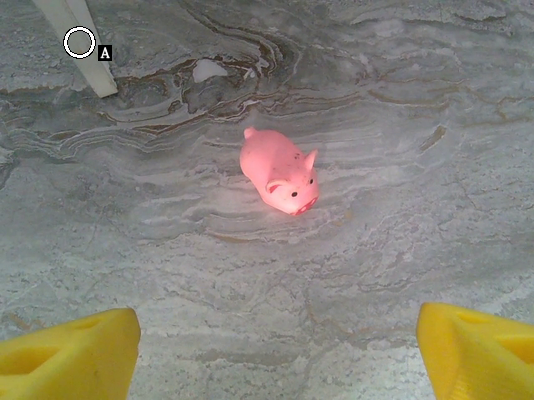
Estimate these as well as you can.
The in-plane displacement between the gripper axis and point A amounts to 0.10 m left and 0.07 m up.
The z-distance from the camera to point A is 0.16 m.
